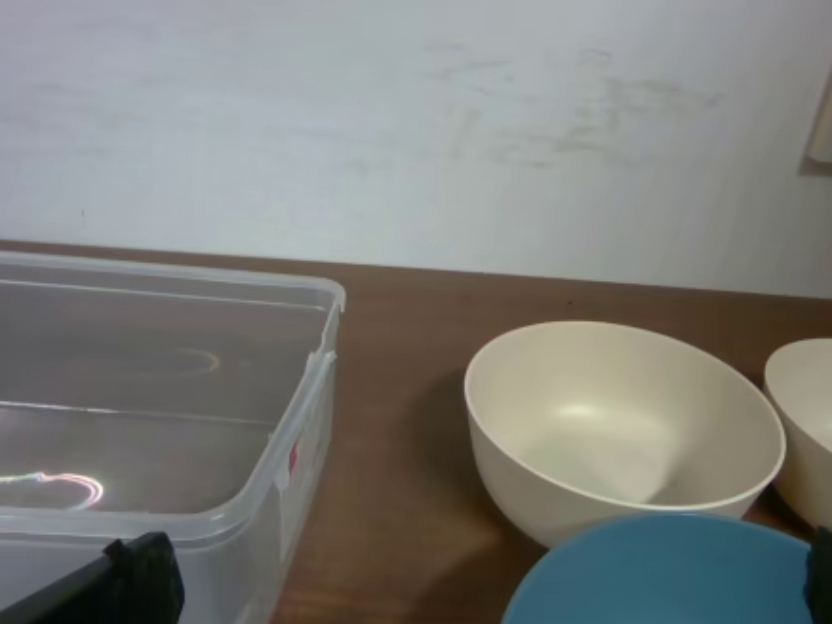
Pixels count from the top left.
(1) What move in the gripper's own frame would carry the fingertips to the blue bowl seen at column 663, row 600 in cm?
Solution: Estimate: 7.9 centimeters right, 14.0 centimeters down and 12.3 centimeters forward.
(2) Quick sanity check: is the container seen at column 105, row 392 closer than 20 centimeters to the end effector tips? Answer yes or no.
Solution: no
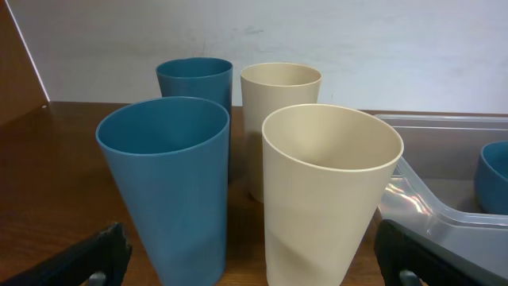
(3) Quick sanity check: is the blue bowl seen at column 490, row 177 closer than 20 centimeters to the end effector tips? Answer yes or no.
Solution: no
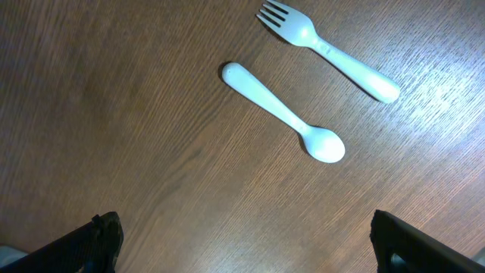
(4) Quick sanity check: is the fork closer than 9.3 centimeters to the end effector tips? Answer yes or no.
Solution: no
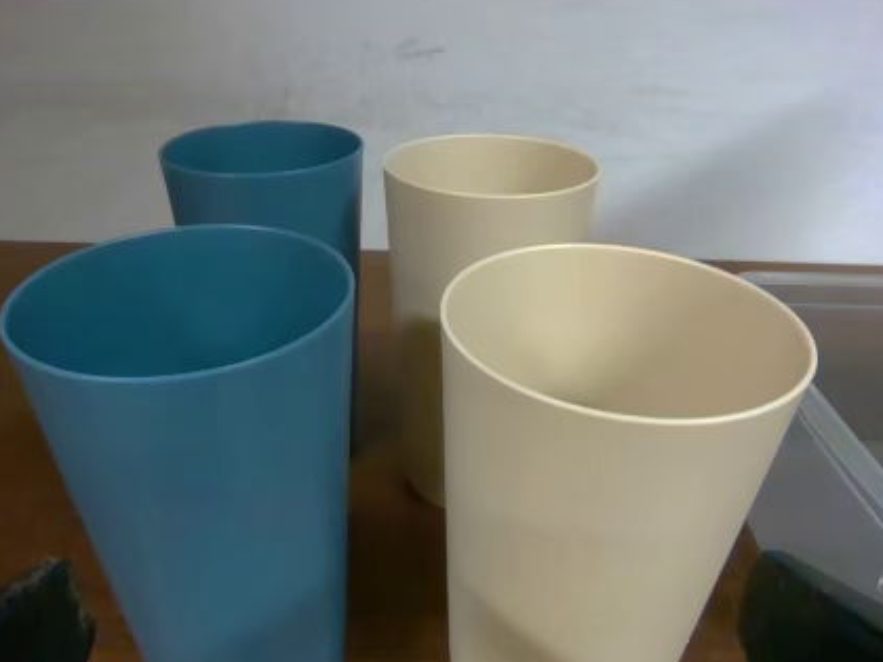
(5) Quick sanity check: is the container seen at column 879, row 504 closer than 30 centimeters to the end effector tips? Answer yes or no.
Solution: yes
